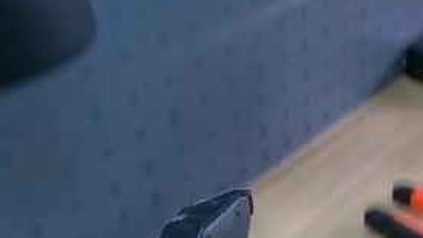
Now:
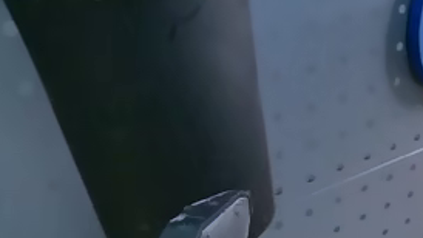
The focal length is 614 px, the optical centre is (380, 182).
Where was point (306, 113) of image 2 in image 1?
out of view
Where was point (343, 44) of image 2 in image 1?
out of view
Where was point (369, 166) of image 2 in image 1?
[229, 24]
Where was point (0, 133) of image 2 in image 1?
out of view
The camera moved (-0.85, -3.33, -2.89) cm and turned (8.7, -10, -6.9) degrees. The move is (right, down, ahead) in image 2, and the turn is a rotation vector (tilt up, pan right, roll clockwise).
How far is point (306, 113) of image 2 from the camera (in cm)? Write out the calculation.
Match in image 1: out of view, so can't triangulate
Depth by eye ~ 36.0 cm
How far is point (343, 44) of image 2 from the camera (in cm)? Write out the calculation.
Match in image 1: out of view, so can't triangulate
Depth by eye ~ 35.9 cm
